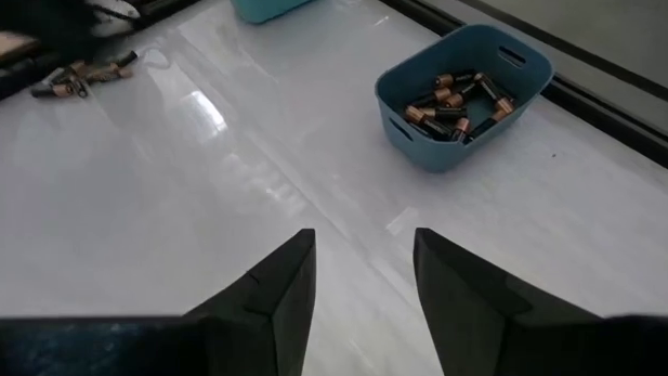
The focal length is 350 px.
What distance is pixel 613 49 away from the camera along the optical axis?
1566mm

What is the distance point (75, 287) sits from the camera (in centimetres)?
31.9

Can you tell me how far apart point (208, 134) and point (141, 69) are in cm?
17.4

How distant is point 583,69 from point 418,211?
1.66m

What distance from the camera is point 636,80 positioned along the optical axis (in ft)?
4.78

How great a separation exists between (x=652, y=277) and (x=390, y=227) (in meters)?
0.21

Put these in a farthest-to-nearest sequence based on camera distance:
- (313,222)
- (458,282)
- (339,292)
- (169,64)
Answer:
1. (169,64)
2. (313,222)
3. (339,292)
4. (458,282)

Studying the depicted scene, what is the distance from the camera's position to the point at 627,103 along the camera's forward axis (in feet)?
4.60

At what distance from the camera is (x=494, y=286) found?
67 millimetres

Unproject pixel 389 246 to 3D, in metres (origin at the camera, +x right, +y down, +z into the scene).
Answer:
(0.049, 0.051, 0.308)

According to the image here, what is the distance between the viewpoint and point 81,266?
1.083 ft

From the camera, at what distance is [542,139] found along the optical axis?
13.74 inches

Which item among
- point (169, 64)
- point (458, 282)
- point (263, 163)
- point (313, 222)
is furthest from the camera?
point (169, 64)

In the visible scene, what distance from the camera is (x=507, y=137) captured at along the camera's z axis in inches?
13.96

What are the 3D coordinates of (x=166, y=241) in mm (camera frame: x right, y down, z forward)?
(-161, 51, 334)

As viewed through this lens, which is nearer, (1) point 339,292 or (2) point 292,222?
(1) point 339,292

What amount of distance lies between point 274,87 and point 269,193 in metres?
0.15

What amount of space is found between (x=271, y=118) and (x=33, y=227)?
27.2 cm

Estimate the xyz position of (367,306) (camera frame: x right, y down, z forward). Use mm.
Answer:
(27, 96, 284)

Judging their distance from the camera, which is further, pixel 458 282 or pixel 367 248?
pixel 367 248

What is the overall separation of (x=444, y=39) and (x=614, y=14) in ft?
6.41

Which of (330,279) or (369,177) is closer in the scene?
(330,279)

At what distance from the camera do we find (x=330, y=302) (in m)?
0.29
